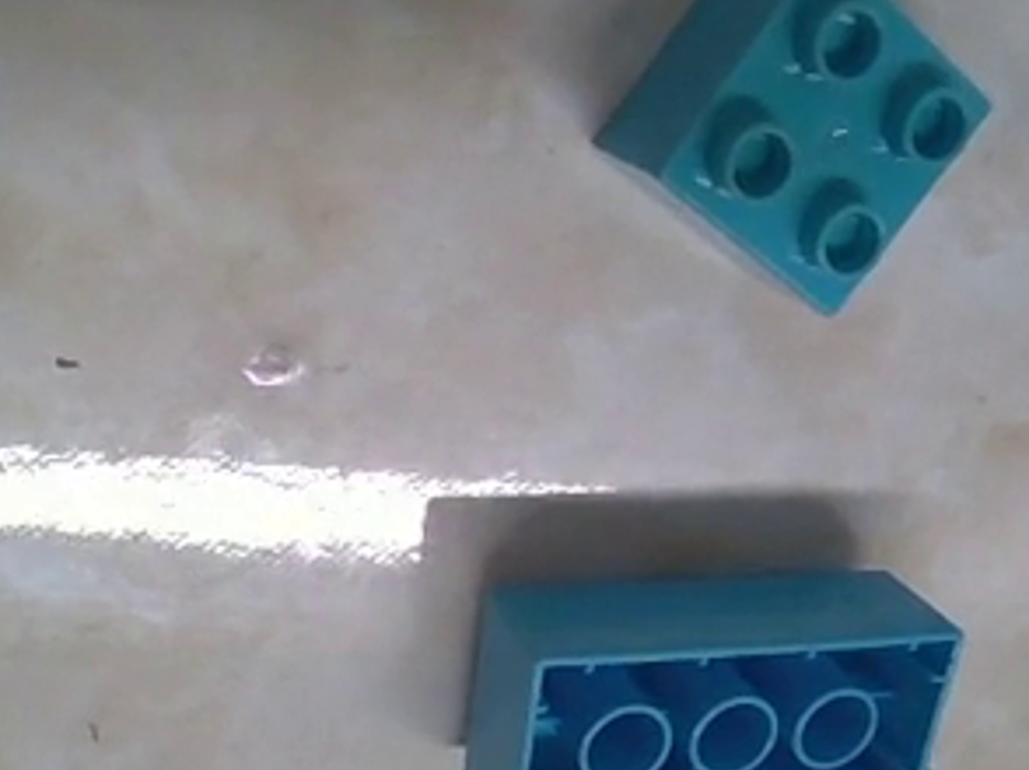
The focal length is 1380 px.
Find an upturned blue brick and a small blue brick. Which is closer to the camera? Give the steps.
Upturned blue brick: pixel (712, 715), depth ≈ 18.3 cm
Small blue brick: pixel (796, 117), depth ≈ 15.7 cm
Depths: 15.7 < 18.3
Closer to the camera: small blue brick
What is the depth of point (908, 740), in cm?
19.7
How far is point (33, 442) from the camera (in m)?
0.164
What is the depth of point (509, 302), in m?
0.176
